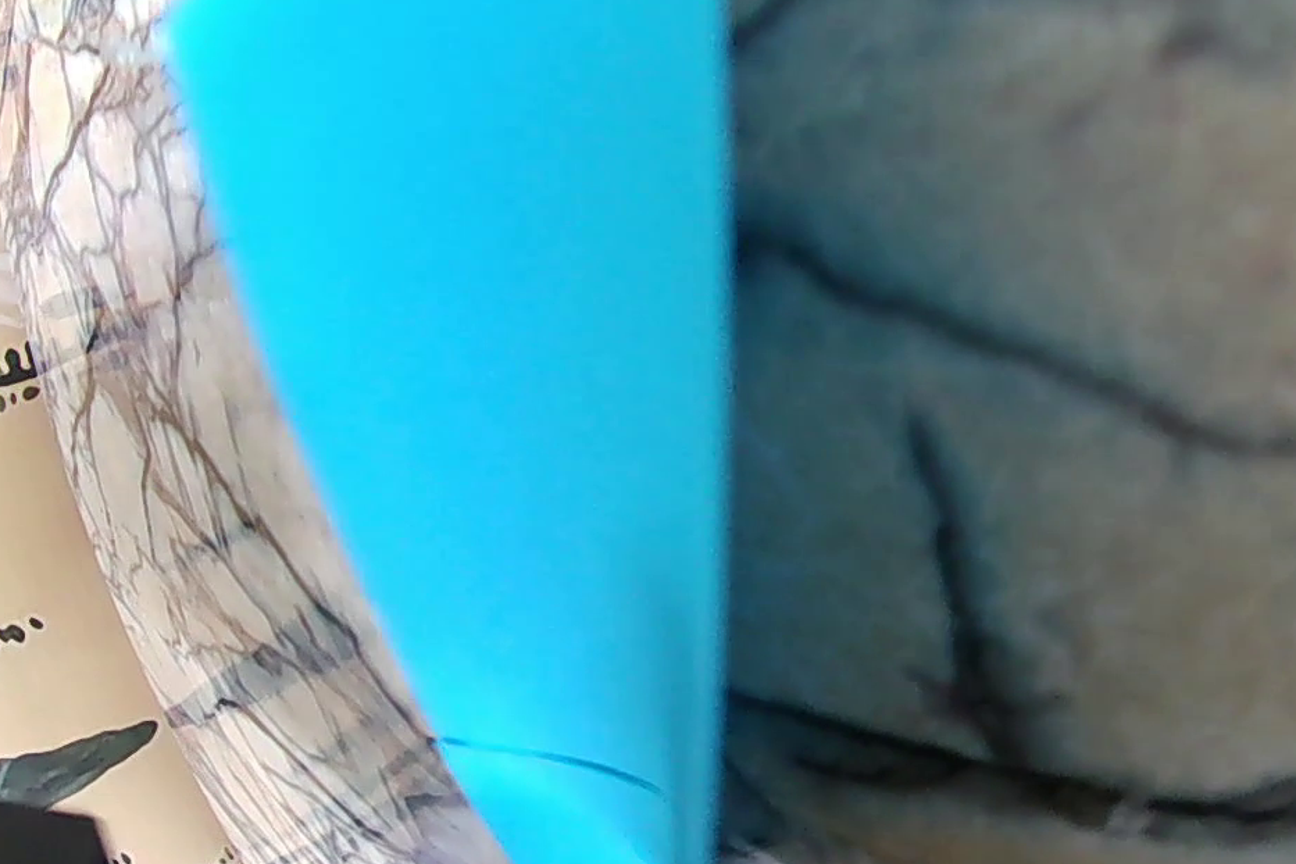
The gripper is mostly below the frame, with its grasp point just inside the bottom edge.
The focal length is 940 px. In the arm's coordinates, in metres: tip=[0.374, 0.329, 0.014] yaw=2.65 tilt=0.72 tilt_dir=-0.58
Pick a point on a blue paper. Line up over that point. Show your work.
Blue paper: pixel (452, 71)
Spot straight below the gripper: (770, 797)
Gap right in the image ≈ -0.042 m
Gap up in the image ≈ 0.074 m
Image right, in the arm's axes = (cos(yaw), sin(yaw)) = (cos(2.65), sin(2.65)) = (-0.882, 0.472)
Image up, in the arm's axes = (-sin(yaw), cos(yaw)) = (-0.472, -0.882)
Move = gap right · image right + gap up · image up = -0.042 · (-0.882, 0.472) + 0.074 · (-0.472, -0.882) = (0.002, -0.085) m
New position = tip + move = (0.374, 0.329) + (0.002, -0.085) = (0.376, 0.244) m
Distance to move = √(0.002² + (-0.085)²) = 0.085 m
Already lined up (within 0.02 m)? 0.085 ≥ 0.02, so no
